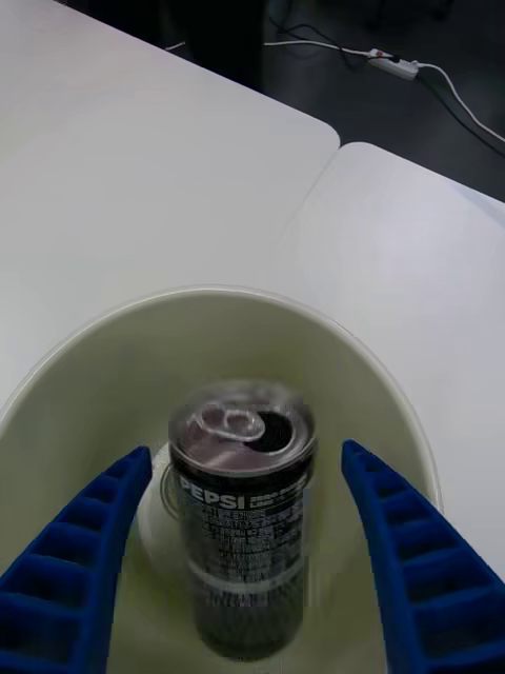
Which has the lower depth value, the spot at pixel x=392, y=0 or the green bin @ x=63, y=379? The green bin @ x=63, y=379.
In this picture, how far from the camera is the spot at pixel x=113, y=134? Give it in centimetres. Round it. 56 centimetres.
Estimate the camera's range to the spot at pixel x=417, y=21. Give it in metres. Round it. 1.91 metres.
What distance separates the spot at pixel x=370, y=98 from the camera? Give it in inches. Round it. 67 inches.
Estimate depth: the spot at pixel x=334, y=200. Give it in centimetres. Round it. 53 centimetres.
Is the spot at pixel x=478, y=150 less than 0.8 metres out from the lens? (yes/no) No.
